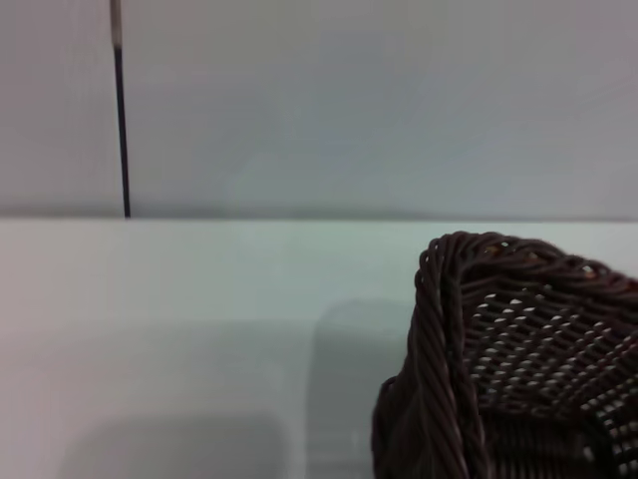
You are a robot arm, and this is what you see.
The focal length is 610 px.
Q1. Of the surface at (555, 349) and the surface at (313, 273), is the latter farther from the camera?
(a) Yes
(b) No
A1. (a)

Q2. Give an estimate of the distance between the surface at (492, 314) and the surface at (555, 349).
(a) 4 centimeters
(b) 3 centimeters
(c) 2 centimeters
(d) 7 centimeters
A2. (a)

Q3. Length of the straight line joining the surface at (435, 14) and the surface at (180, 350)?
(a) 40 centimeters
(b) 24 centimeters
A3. (b)

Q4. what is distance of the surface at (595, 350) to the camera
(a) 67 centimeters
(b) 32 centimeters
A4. (b)

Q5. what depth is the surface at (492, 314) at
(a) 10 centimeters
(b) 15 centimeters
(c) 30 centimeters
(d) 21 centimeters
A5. (c)

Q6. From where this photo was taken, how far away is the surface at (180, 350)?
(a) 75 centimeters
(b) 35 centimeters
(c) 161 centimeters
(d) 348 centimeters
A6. (b)

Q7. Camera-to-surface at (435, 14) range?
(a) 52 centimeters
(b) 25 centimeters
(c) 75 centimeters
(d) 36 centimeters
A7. (d)

